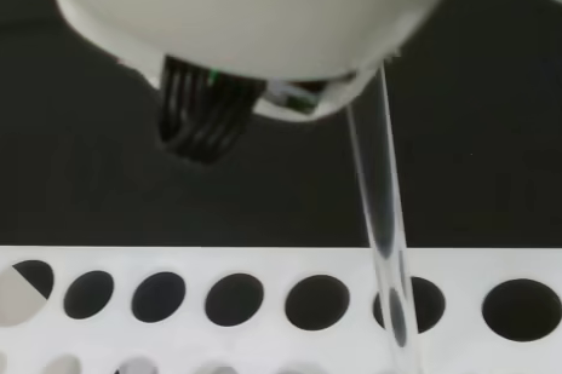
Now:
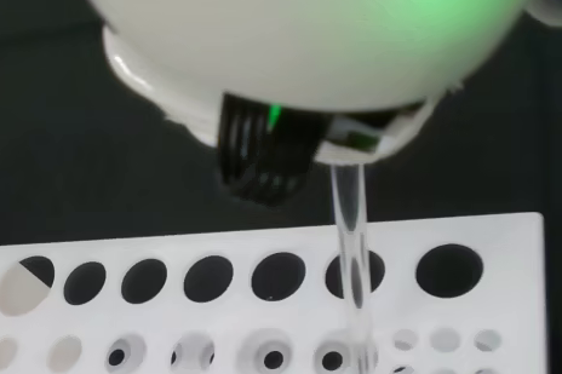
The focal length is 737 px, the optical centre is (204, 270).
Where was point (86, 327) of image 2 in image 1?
[88, 345]
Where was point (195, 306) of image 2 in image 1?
[218, 330]
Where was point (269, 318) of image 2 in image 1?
[305, 351]
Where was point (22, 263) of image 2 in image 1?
[16, 267]
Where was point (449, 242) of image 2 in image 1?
[522, 277]
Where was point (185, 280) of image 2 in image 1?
[207, 299]
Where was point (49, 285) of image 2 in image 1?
[46, 294]
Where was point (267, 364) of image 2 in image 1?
out of view
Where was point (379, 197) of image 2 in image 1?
[412, 221]
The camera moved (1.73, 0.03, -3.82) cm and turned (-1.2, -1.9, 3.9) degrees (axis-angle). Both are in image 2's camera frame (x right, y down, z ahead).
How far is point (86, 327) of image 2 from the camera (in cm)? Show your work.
Match in image 1: (88, 345)
Lens distortion: small
With the camera's turn undone = (88, 345) rotated by (1.2, 1.9, -3.9) degrees = (118, 336)
Shift in x = 118 - 86 = 32 px
Pixels from centre = 118 - 204 = -86 px
Depth = (focal length * move right - pixels from centre * move ahead) / shift = (737 * 1.73 - (-86) * (-3.82)) / 32 = (1275.01 - 328.52) / 32 = 946.49 / 32 = 29.6 cm
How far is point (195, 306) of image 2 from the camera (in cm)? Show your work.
Match in image 1: (218, 330)
Lens distortion: small
With the camera's turn undone = (218, 330) rotated by (1.2, 1.9, -3.9) degrees = (246, 313)
Shift in x = 246 - 195 = 51 px
Pixels from centre = 246 - 204 = 42 px
Depth = (focal length * move right - pixels from centre * move ahead) / shift = (737 * 1.73 - 42 * (-3.82)) / 51 = (1275.01 - (-160.44)) / 51 = 1435.45 / 51 = 28.1 cm
